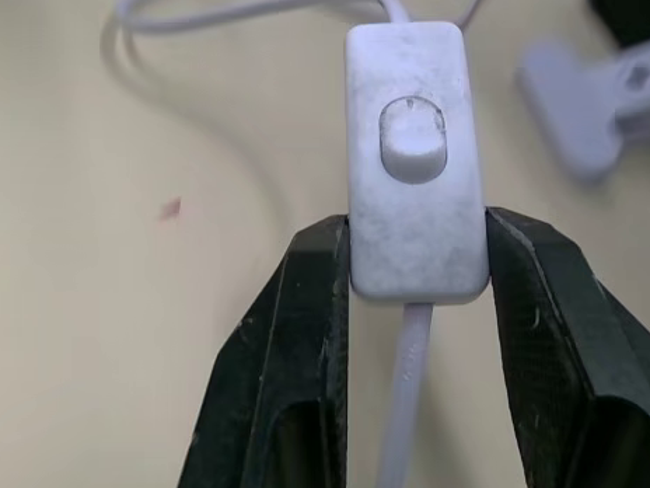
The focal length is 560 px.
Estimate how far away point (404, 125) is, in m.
0.095
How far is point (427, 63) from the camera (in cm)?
10.3
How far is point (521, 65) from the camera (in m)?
0.258
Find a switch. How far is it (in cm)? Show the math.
Position in the image: (406, 173)
Opposite edges: (380, 140), (446, 140)
Apparent size = 446 − 380 = 66 px
Actual size ≈ 1.1 cm
Distance = focal length × actual size / apparent size = 560 × 1.1 / 66 = 9.3 cm
